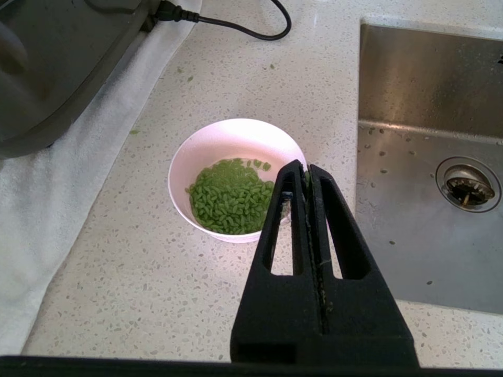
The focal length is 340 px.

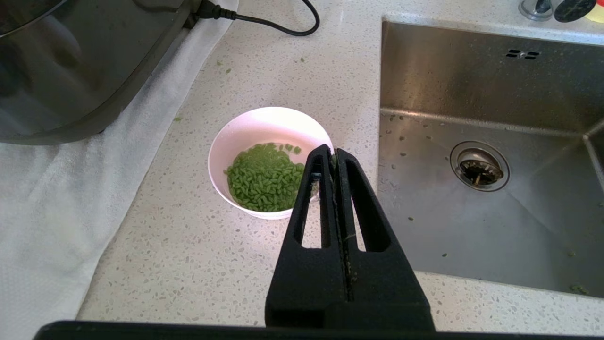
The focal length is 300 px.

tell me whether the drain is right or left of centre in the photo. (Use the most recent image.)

right

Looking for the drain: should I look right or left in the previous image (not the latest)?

right

